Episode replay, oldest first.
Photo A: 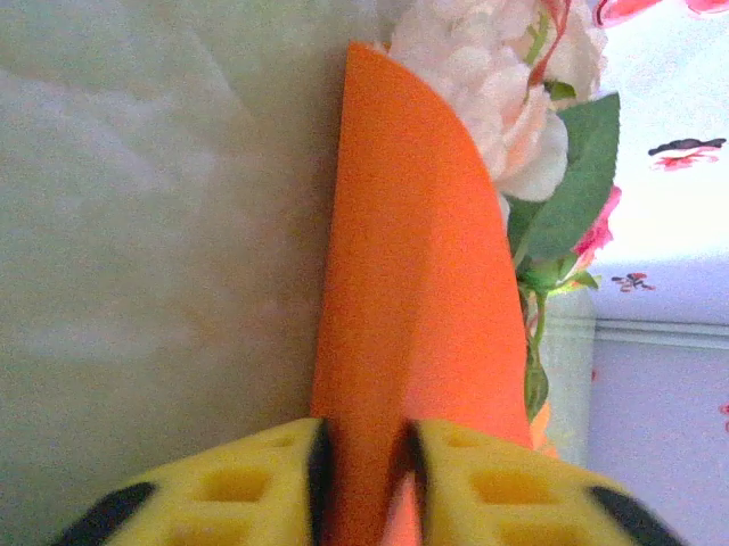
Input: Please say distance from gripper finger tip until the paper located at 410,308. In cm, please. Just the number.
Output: 2.4
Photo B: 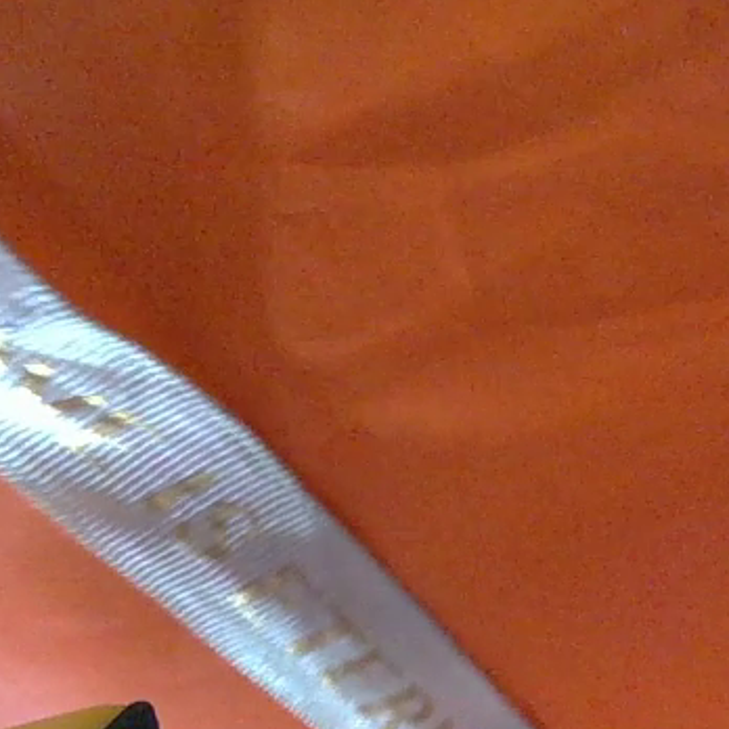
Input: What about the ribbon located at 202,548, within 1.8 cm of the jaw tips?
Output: no
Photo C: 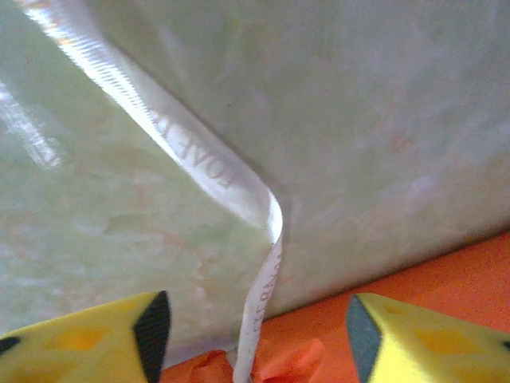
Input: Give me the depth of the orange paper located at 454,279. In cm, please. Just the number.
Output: 21.2
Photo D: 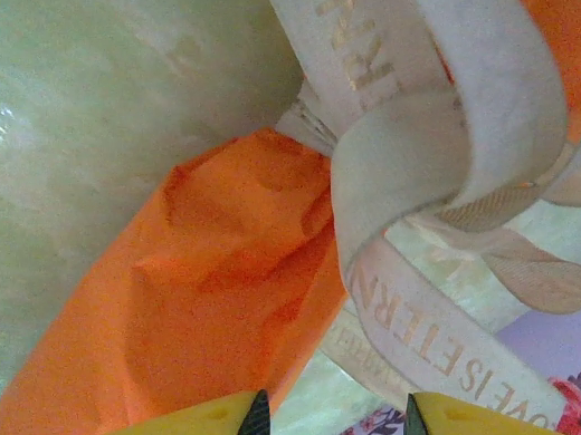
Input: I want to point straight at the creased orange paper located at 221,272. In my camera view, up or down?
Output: up
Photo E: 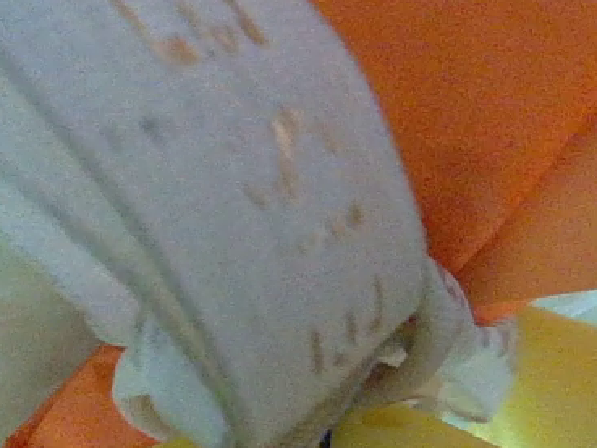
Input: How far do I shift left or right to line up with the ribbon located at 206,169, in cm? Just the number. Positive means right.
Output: -1.0
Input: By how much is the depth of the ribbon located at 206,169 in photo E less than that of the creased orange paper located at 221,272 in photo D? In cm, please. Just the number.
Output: 4.8
